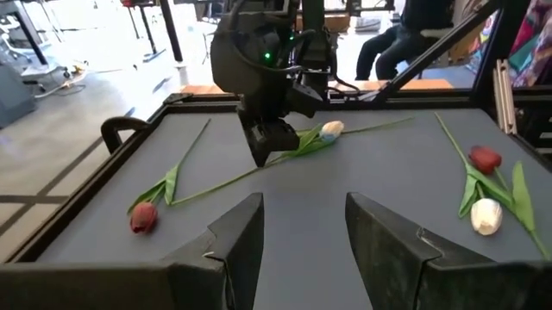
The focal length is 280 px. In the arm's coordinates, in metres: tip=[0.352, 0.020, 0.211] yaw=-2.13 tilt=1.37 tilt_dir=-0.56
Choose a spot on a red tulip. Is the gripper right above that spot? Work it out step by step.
Red tulip: pixel (141, 214)
Going straight down, the gripper lands: below the picture
Offset right in the picture ≈ -0.204 m
Offset up in the picture ≈ 0.200 m
Picture right, in the arm's axes = (cos(yaw), sin(yaw)) = (cos(-2.13), sin(-2.13)) = (-0.531, -0.848)
Picture up, in the arm's axes = (-sin(yaw), cos(yaw)) = (0.848, -0.531)
Move = offset right × picture right + offset up × picture up = -0.204 × (-0.531, -0.848) + 0.200 × (0.848, -0.531) = (0.278, 0.067) m
New position = tip + move = (0.352, 0.020) + (0.278, 0.067) = (0.630, 0.087) m
Distance to move = √(0.278² + 0.067²) = 0.286 m
Lined up (within 0.02 m)? 0.286 ≥ 0.02, so no
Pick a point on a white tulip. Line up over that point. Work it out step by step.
White tulip: pixel (330, 129)
Going straight down, the gripper lands: below the picture
Offset right in the picture ≈ 0.081 m
Offset up in the picture ≈ 0.395 m
Picture right, in the arm's axes = (cos(yaw), sin(yaw)) = (cos(-2.13), sin(-2.13)) = (-0.531, -0.848)
Picture up, in the arm's axes = (-sin(yaw), cos(yaw)) = (0.848, -0.531)
Move = offset right × picture right + offset up × picture up = 0.081 × (-0.531, -0.848) + 0.395 × (0.848, -0.531) = (0.292, -0.278) m
New position = tip + move = (0.352, 0.020) + (0.292, -0.278) = (0.644, -0.258) m
Distance to move = √(0.292² + (-0.278)²) = 0.403 m
Lined up to begin with (within 0.02 m)? 0.403 ≥ 0.02, so no
